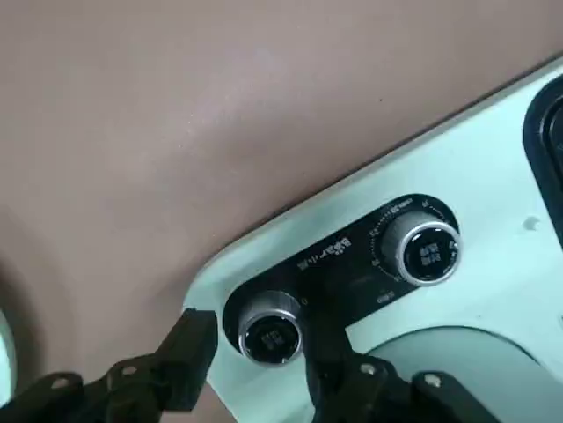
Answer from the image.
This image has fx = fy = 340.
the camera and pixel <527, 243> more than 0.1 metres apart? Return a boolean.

true

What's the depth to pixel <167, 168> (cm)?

~21.5 centimetres

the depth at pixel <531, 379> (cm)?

~15.7 centimetres

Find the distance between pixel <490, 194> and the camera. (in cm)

~17.4 centimetres

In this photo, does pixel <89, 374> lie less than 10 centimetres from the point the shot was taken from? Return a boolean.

false

